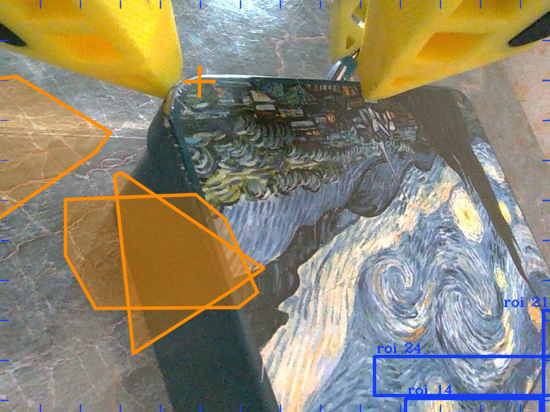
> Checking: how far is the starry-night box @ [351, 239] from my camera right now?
It's roughly 91 millimeters from the lens.
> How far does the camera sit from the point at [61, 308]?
About 113 millimeters.
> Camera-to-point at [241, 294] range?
About 69 millimeters.
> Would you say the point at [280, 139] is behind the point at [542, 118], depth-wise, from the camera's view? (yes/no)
No.
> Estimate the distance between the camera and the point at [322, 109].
Its depth is about 102 millimeters.
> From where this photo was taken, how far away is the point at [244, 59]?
Its depth is about 201 millimeters.
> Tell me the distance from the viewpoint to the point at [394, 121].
About 125 millimeters from the camera.
